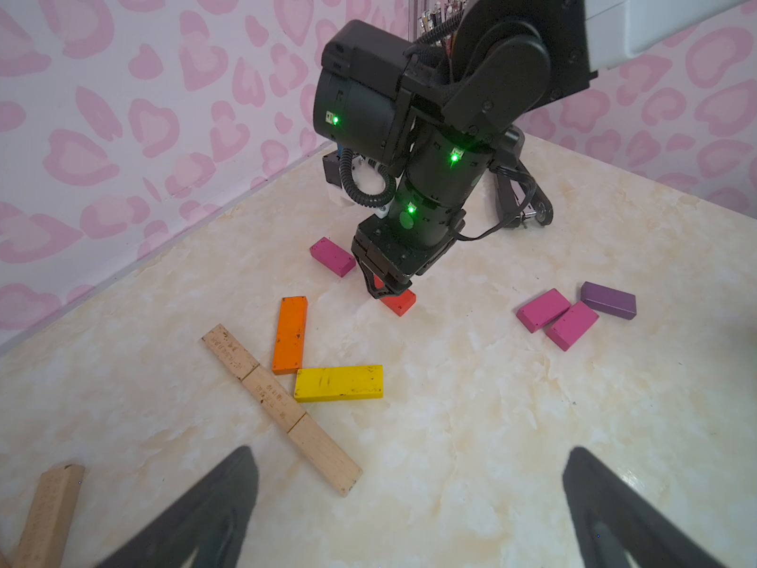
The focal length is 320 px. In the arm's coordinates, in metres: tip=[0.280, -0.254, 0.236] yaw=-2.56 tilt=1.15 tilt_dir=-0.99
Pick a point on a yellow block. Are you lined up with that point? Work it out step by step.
Yellow block: pixel (338, 383)
Going straight down, the gripper lands at: (408, 524)
Gap right in the picture ≈ -0.073 m
Gap up in the picture ≈ 0.110 m
Picture right, in the arm's axes = (cos(yaw), sin(yaw)) = (cos(-2.56), sin(-2.56)) = (-0.836, -0.549)
Picture up, in the arm's axes = (-sin(yaw), cos(yaw)) = (0.549, -0.836)
Move = gap right × picture right + gap up × picture up = -0.073 × (-0.836, -0.549) + 0.110 × (0.549, -0.836) = (0.121, -0.052) m
Target = tip + move = (0.280, -0.254) + (0.121, -0.052) = (0.401, -0.306) m
Distance to move = √(0.121² + (-0.052)²) = 0.132 m
Lined up (within 0.02 m)? 0.132 ≥ 0.02, so no
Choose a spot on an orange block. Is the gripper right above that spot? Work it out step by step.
Orange block: pixel (289, 334)
Going straight down, the gripper lands at: (408, 524)
Gap right in the picture ≈ -0.137 m
Gap up in the picture ≈ 0.164 m
Picture right, in the arm's axes = (cos(yaw), sin(yaw)) = (cos(-2.56), sin(-2.56)) = (-0.836, -0.549)
Picture up, in the arm's axes = (-sin(yaw), cos(yaw)) = (0.549, -0.836)
Move = gap right × picture right + gap up × picture up = -0.137 × (-0.836, -0.549) + 0.164 × (0.549, -0.836) = (0.205, -0.062) m
Target = tip + move = (0.280, -0.254) + (0.205, -0.062) = (0.485, -0.316) m
Distance to move = √(0.205² + (-0.062)²) = 0.214 m
Lined up (within 0.02 m)? 0.214 ≥ 0.02, so no
